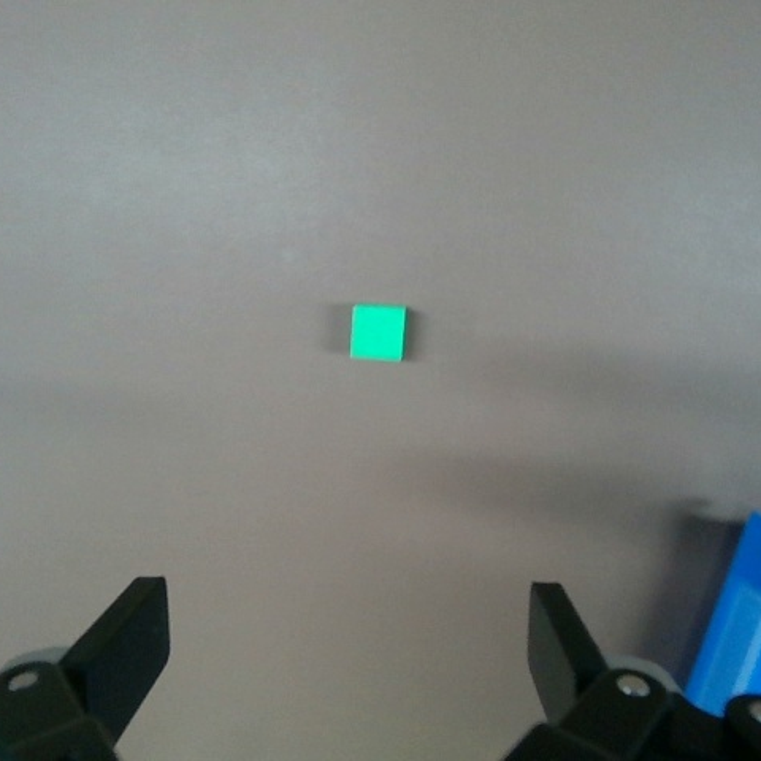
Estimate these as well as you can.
Give the vertical distance between the gripper's pointing direction and the green cube @ (379, 332) in the hand-mounted camera view. (Unit: metres)
Up 0.077 m

How far ahead of the fingertips is the green cube @ (379, 332), measured along the gripper's pointing direction? (Unit: metres)
~0.251 m

